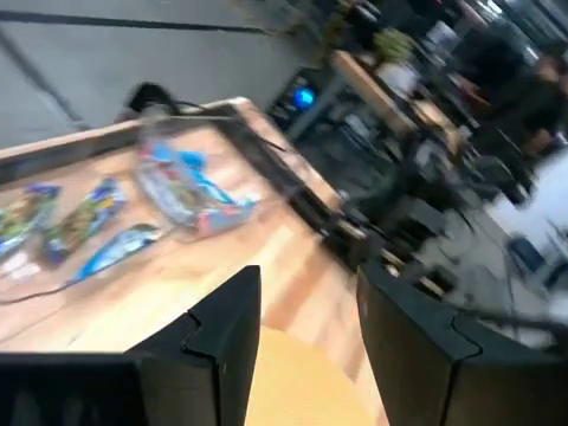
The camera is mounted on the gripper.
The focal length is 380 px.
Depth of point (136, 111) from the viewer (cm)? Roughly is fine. approx. 66 cm
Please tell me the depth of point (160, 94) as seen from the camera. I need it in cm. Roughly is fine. approx. 64 cm
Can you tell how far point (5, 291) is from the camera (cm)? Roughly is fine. approx. 35 cm
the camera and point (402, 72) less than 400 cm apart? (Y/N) Y
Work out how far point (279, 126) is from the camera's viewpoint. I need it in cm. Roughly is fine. approx. 264 cm
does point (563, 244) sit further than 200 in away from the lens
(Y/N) N
